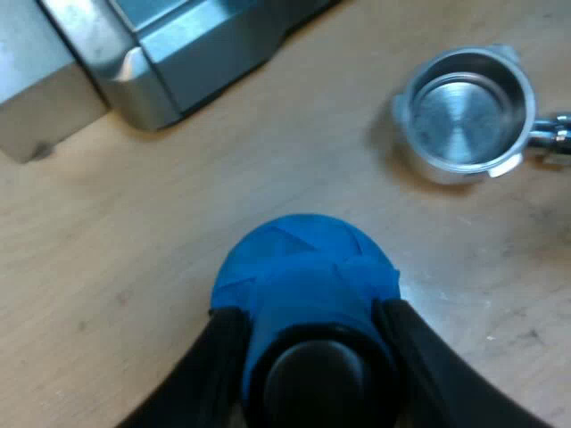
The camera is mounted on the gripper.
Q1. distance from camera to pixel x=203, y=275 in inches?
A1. 10.5 inches

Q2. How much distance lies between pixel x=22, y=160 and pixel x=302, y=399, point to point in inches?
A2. 9.5 inches

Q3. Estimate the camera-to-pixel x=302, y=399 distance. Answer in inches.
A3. 3.3 inches

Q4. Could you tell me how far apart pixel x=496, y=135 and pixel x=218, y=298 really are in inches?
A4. 7.0 inches

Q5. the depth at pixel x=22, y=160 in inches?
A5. 10.8 inches

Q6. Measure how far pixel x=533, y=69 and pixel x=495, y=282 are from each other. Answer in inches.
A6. 4.7 inches

